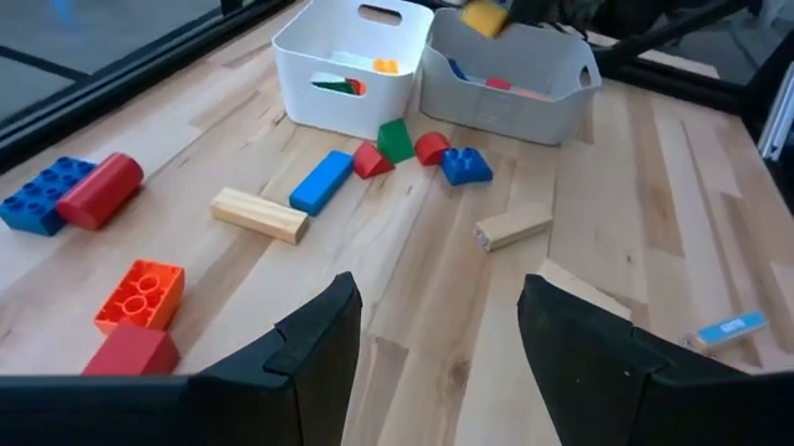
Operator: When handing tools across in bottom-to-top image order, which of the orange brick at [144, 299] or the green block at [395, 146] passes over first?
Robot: the orange brick
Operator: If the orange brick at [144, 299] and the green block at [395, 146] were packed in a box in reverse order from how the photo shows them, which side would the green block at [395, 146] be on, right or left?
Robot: left
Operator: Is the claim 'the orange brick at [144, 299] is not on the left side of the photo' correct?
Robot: no
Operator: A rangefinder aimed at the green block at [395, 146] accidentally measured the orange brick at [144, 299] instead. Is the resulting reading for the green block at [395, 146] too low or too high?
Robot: too low
